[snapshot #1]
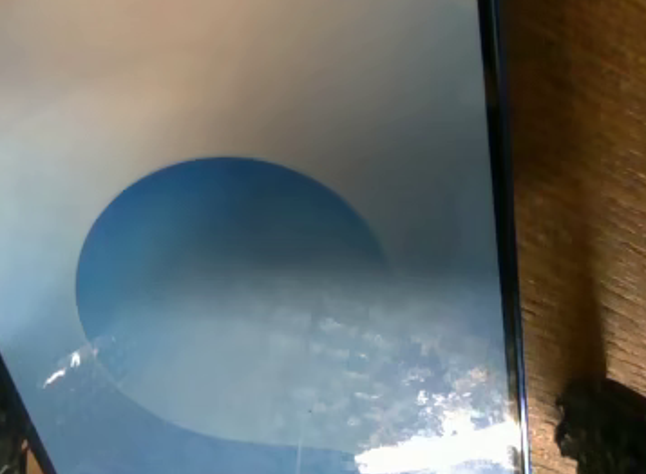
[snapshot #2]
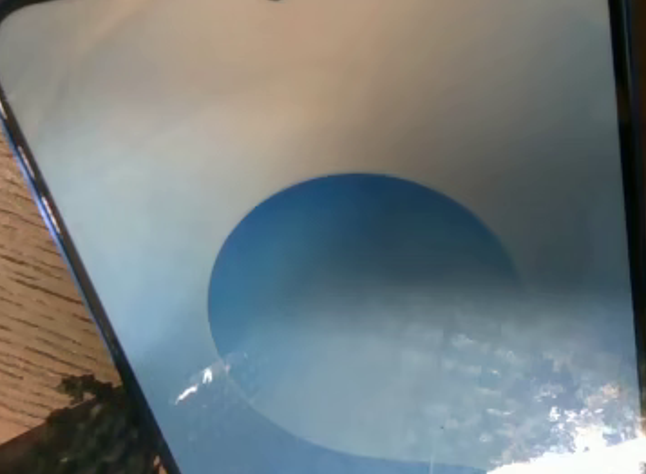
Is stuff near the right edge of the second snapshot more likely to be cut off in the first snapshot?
No.

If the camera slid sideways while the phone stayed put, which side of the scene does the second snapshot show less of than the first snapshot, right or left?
Right.

